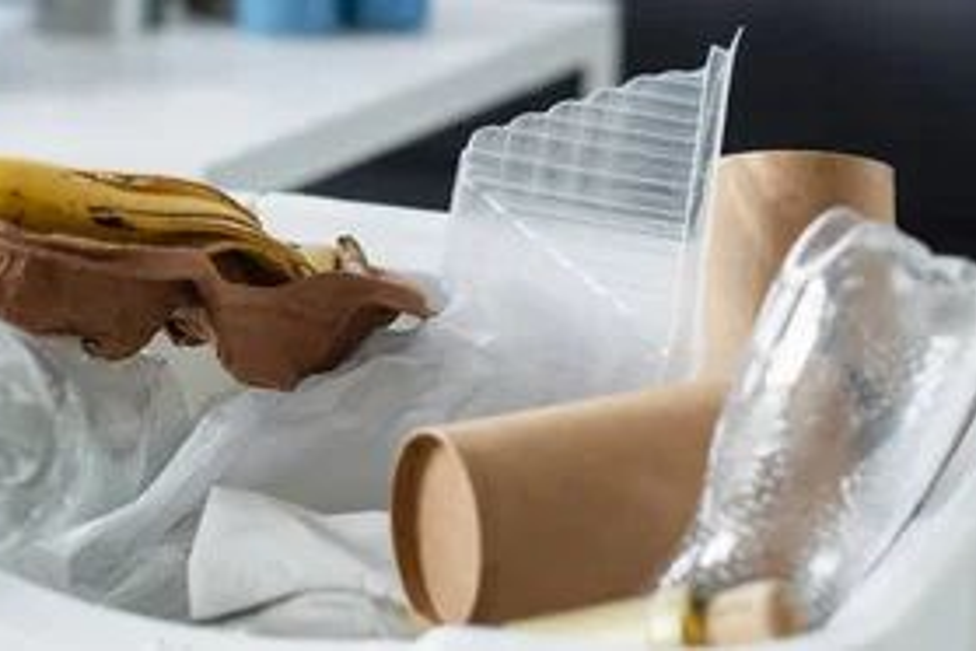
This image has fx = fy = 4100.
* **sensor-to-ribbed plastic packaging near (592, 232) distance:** 1.70 m.
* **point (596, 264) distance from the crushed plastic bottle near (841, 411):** 0.25 m.
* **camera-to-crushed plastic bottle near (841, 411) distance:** 1.46 m.
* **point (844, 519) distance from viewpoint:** 1.45 m.
